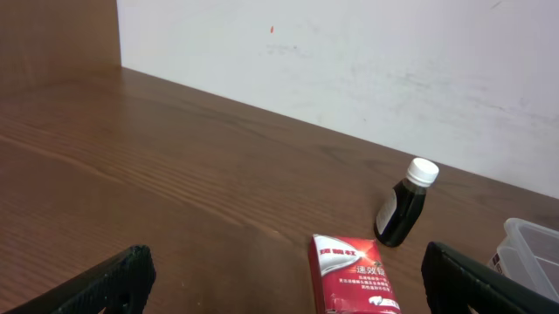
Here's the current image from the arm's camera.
[request] How far off is the dark bottle from the hand's fingertips? No need to be exact.
[reply] About 27 centimetres.
[request] Is the small red carton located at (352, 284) positioned to the left or right of the gripper in this frame?
[reply] Right.
[request] To aim straight at the small red carton, how far up or down in the gripper frame should the gripper travel? No need to be exact.
[reply] 14 centimetres down.
[request] How far forward, along the gripper's axis, is the small red carton from the tips of the jaws? No need to be exact.
[reply] About 10 centimetres.
